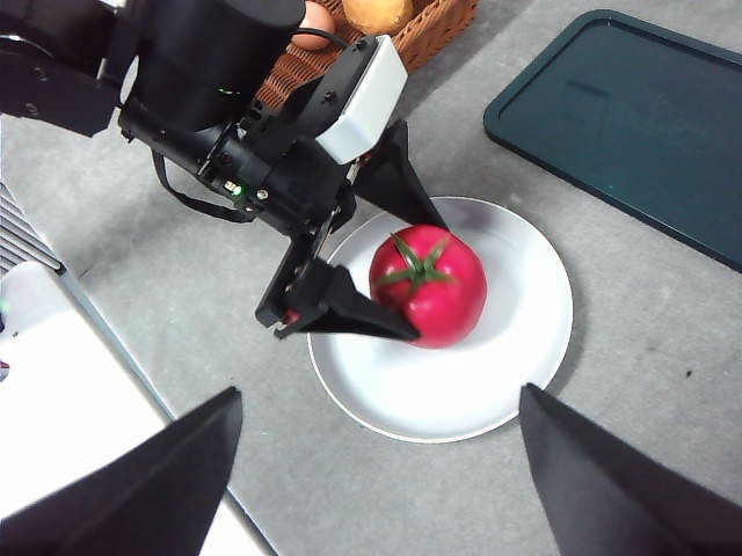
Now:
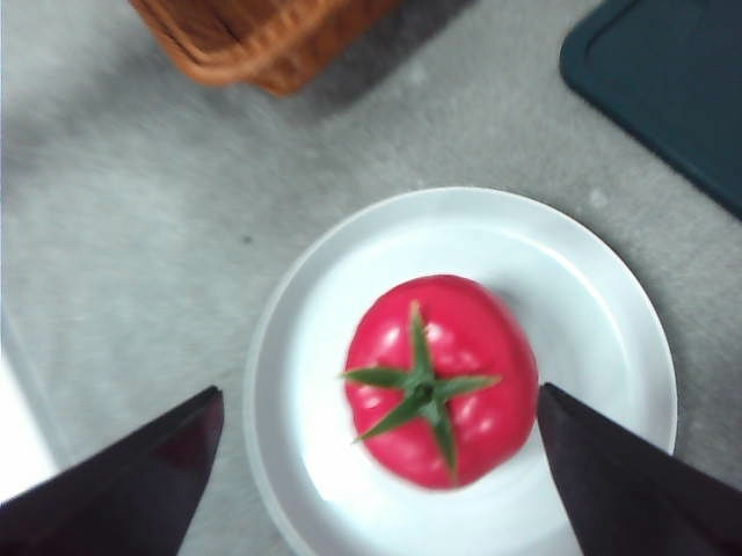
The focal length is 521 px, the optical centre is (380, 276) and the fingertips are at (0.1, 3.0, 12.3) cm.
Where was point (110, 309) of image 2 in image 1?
[197, 311]
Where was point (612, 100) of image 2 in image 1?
[517, 142]
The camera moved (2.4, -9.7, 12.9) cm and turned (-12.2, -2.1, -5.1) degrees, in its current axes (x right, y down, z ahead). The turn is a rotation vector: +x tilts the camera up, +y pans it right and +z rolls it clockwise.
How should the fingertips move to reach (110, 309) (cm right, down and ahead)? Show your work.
Match in image 1: (197, 311)
Lens distortion: small
With the camera's turn undone = (197, 311) rotated by (12.2, 2.1, 5.1) degrees = (219, 184)
Shift in y = 184 − 309 = -125 px
Pixels from centre = 184 − 276 = -92 px
Depth = (focal length × move down − pixels from centre × move ahead) / shift = (521 × (-9.7) − (-92) × 12.9) / (-125) = (-5053.7 − (-1186.8)) / (-125) = -3866.9 / (-125) = 30.9 cm
Right of the camera ≈ -15.8 cm
Down from the camera ≈ 2.0 cm
Offset = (right, down, depth) − fingertips = (-15.8, 2.0, 30.9) − (0.1, 3.0, 12.3) = (-15.9, -1.0, 18.6) cm
Is that point where the fingertips would close? no
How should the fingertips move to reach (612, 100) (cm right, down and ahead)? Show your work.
Match in image 1: (517, 142)
Lens distortion: small
With the camera's turn undone = (517, 142) rotated by (12.2, 2.1, 5.1) degrees = (567, 28)
Shift in y = 28 − 100 = -72 px
Pixels from centre = 28 − 276 = -248 px
Depth = (focal length × move down − pixels from centre × move ahead) / shift = (521 × (-9.7) − (-248) × 12.9) / (-72) = (-5053.7 − (-3199.2)) / (-72) = -1854.5 / (-72) = 25.8 cm
Right of the camera = (x − centre x) × depth / focal length = (612 − 380) × 25.8 / 521 = 11.5 cm
Down from the camera = (y − centre y) × depth / focal length = (100 − 276) × 25.8 / 521 = -8.7 cm
Offset = (right, down, depth) − fingertips = (11.5, -8.7, 25.8) − (0.1, 3.0, 12.3) = (11.4, -11.7, 13.5) cm
Is that point where the fingertips would close? no
